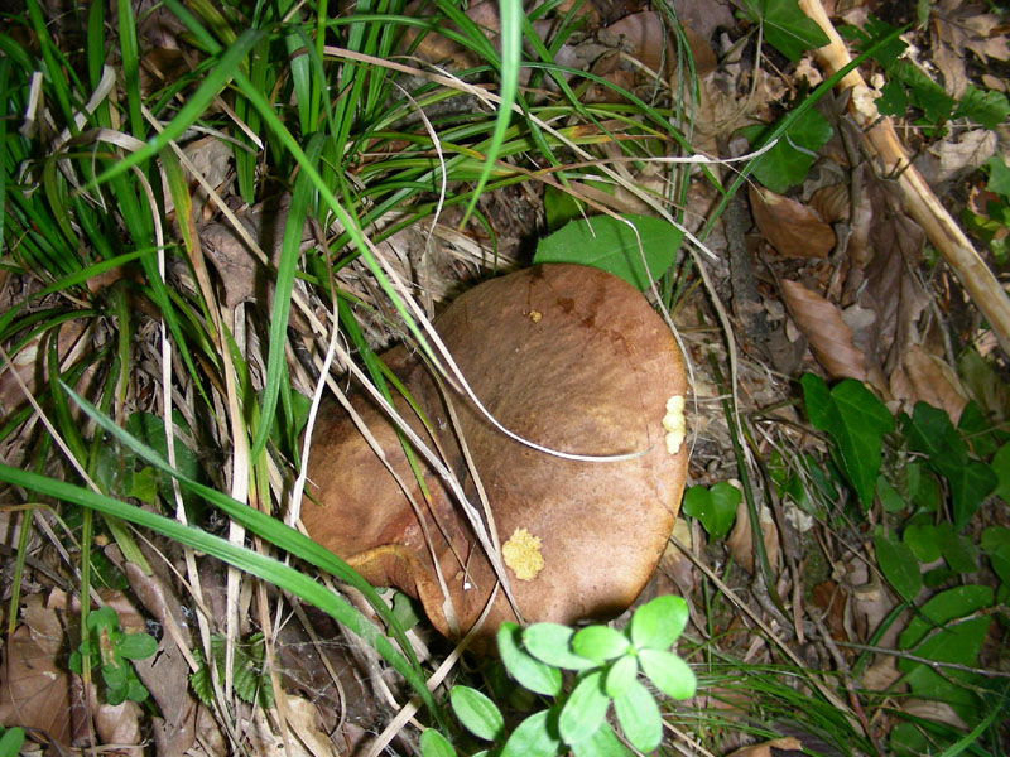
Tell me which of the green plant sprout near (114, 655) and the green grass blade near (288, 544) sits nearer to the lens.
The green grass blade.
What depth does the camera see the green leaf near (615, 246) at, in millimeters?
388 mm.
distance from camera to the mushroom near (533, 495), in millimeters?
319 mm.
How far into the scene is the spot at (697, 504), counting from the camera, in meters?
0.475 m.
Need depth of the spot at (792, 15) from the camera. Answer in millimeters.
494 mm.
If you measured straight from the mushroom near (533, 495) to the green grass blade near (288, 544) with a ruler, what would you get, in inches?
3.6 in.
